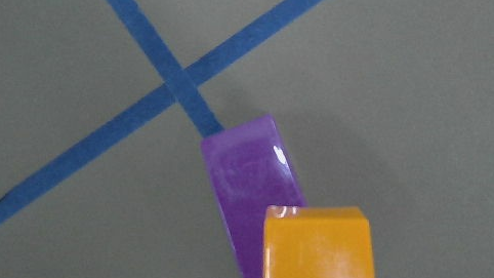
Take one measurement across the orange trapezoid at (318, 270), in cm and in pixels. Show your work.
Physical span ≈ 3.1 cm
Endpoints: (263, 270), (374, 270)
Span in the image = 374 - 263 = 111 px
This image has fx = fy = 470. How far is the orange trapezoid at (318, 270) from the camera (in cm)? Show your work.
Depth = focal length * physical span / span in the image = 470 * 3.1 / 111 = 13.1 cm
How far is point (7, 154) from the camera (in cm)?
20.9
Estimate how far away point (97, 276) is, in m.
0.207
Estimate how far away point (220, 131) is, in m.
0.208
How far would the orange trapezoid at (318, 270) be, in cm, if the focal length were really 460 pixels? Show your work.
Depth = focal length * physical span / span in the image = 460 * 3.1 / 111 = 12.8 cm
